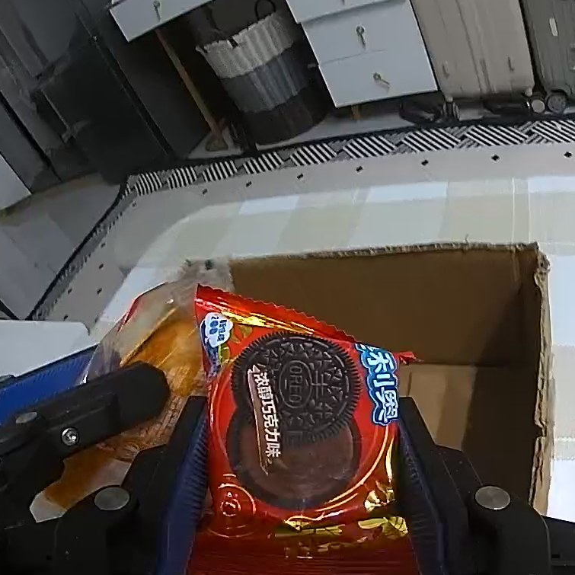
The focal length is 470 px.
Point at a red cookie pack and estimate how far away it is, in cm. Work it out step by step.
Pixel: (301, 450)
Edges: (209, 437), (397, 439)
Size in the image = √((397 − 209)² + (439 − 437)²) = 188 px
Actual size ≈ 4.0 cm
Depth = focal length × actual size / size in the image = 470 × 4.0 / 188 = 10.0 cm
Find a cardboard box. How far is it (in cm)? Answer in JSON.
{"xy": [470, 308], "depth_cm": 21.6}
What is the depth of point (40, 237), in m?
2.142
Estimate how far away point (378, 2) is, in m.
1.103
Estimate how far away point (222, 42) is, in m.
1.318
